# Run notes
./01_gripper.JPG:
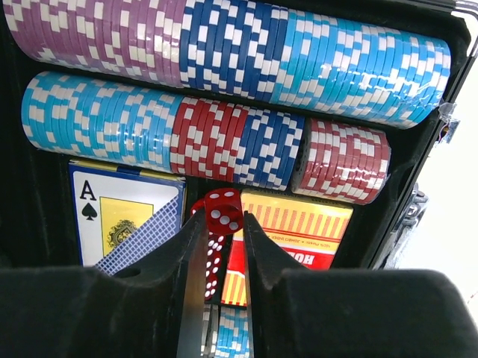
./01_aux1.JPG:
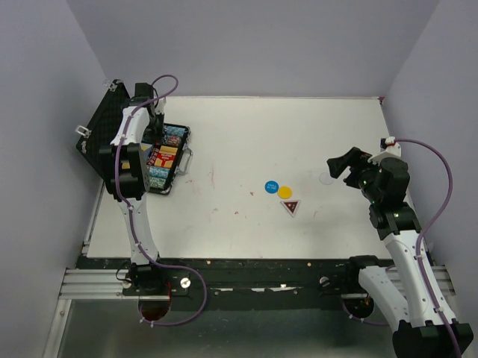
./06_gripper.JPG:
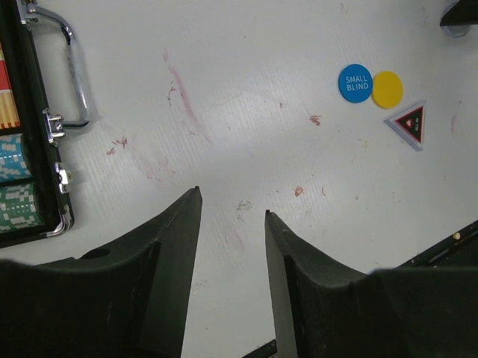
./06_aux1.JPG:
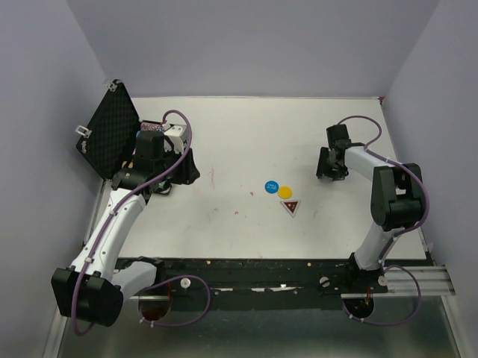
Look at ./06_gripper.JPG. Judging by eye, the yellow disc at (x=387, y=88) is 39.2 centimeters from the camera.
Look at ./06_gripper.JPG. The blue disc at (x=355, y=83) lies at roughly 37.7 centimeters from the camera.
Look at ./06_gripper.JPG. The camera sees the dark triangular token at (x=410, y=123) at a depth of 39.7 centimeters.
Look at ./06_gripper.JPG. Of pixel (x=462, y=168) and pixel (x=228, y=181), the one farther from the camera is pixel (x=462, y=168).
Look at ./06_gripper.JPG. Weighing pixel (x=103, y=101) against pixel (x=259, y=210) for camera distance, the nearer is pixel (x=103, y=101).
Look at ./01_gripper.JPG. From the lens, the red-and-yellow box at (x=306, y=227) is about 17.3 centimeters away.
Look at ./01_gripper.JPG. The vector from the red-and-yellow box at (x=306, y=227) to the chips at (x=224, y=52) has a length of 10.8 centimeters.
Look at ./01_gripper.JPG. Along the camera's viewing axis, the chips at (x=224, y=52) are 11.3 centimeters out.
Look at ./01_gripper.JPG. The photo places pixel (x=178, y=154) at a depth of 13.4 centimeters.
